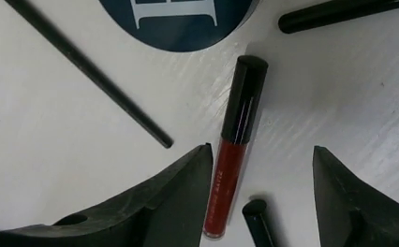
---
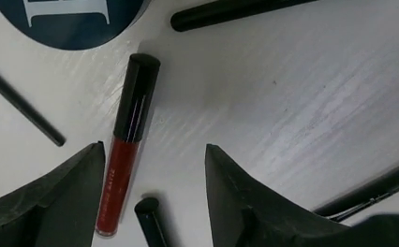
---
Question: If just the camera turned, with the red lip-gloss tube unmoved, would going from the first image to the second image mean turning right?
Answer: yes

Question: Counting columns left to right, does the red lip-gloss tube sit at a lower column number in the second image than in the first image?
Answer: yes

